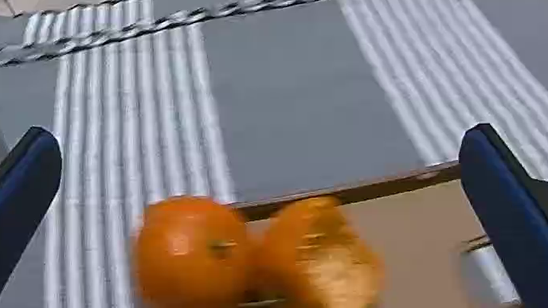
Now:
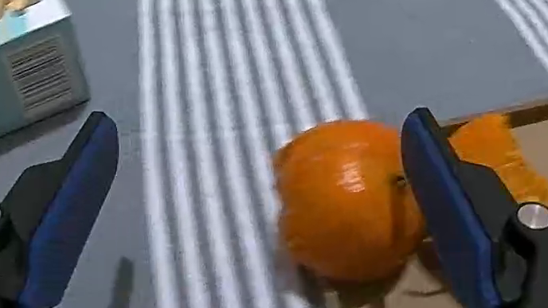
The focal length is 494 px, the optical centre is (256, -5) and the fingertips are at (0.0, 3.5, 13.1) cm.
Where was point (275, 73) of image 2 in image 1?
[159, 150]
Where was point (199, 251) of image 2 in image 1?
[81, 294]
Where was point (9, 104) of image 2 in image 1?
out of view
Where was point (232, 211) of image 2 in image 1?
[111, 264]
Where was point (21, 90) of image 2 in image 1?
out of view
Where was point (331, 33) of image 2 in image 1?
[212, 114]
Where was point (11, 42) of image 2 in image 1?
out of view
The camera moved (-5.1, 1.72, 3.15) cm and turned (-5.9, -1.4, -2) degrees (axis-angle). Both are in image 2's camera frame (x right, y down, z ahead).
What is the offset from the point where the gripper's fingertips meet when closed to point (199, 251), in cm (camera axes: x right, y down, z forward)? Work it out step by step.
In image 1: (81, 294)
Lens distortion: too large to triangulate
Depth by eye: about 14.2 cm
Right of the camera: about -1.8 cm
Down from the camera: about 8.2 cm
From the fingertips = (right, down, depth) - fingertips = (-1.8, 8.2, 14.2) - (0.0, 3.5, 13.1) = (-1.8, 4.7, 1.1) cm
Between the fingers? no
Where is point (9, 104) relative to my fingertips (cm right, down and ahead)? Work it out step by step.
In image 1: out of view, so can't triangulate
Depth by eye: about 17.0 cm
Right of the camera: about -9.5 cm
Down from the camera: about 4.2 cm
From the fingertips = (right, down, depth) - fingertips = (-9.5, 4.2, 17.0) - (0.0, 3.5, 13.1) = (-9.5, 0.7, 3.9) cm
Between the fingers? no
